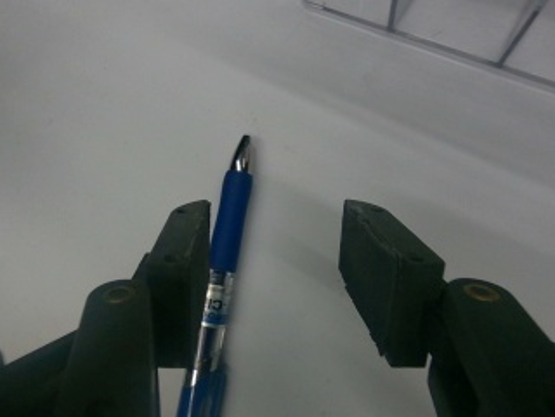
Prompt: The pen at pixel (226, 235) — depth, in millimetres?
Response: Its depth is about 140 millimetres.

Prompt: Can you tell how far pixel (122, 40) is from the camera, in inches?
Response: It's roughly 7.1 inches from the lens.

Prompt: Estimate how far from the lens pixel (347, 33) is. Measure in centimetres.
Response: I'd estimate 15.6 centimetres.

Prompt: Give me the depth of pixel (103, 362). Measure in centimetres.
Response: Maybe 5.1 centimetres.

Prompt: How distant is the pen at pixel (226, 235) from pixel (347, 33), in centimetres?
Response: approx 9.5 centimetres

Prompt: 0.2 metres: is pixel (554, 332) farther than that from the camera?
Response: no

